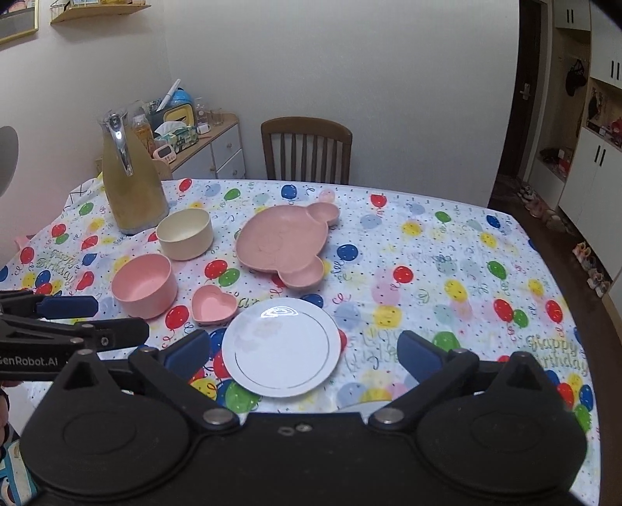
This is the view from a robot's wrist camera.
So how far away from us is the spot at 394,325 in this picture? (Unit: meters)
Approx. 0.396 metres.
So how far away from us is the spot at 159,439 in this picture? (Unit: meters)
Approx. 0.044 metres.
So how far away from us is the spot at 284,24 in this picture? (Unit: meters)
Approx. 0.912 metres.
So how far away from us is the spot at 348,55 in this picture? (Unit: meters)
Approx. 0.974 metres.
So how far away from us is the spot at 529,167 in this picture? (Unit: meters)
Approx. 2.233 metres.
